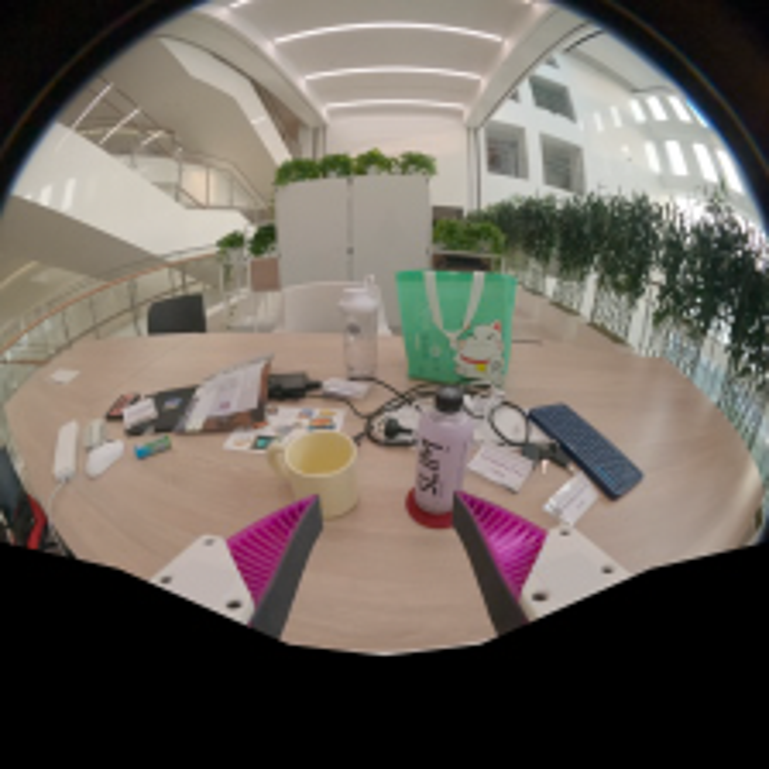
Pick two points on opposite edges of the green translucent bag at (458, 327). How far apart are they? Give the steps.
Physical span ≈ 23.9 cm
Edge pixels: (404, 325), (510, 330)
Apparent span = √((510 - 404)² + (330 - 325)²) = 106 px
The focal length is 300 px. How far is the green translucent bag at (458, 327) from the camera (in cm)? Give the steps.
Distance = focal length × physical span / apparent span = 300 × 23.9 / 106 = 67.6 cm
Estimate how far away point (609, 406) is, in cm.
60.6
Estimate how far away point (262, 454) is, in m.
0.47
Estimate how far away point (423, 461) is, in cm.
34.0
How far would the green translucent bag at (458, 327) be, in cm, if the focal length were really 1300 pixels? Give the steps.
Distance = focal length × physical span / apparent span = 1300 × 23.9 / 106 = 293.1 cm
